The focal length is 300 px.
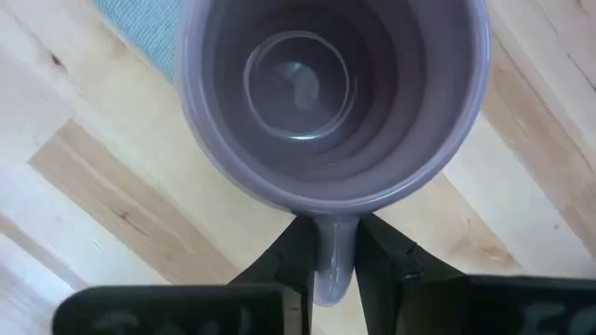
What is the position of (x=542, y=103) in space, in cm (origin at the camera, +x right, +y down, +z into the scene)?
(15.7, -4.2, 19.4)

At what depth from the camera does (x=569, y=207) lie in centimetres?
20.8

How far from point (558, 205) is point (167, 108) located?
0.265 metres

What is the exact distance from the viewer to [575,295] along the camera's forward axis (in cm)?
3.5

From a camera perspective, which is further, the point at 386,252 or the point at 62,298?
the point at 62,298

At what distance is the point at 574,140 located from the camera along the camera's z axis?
200mm

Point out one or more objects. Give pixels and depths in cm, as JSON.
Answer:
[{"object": "mug", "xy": [331, 84], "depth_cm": 15.0}]

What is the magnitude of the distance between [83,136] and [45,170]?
3.1 cm

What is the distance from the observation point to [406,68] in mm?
121

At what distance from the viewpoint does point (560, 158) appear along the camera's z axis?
7.93 inches

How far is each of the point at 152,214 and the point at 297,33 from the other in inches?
5.32

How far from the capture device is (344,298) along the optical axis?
207mm

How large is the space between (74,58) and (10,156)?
0.069 meters

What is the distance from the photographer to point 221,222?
18.9 cm

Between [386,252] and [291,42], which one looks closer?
[386,252]

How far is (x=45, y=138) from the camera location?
172 millimetres

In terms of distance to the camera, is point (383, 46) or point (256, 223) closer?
point (383, 46)

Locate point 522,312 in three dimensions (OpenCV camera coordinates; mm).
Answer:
(26, 17, 35)
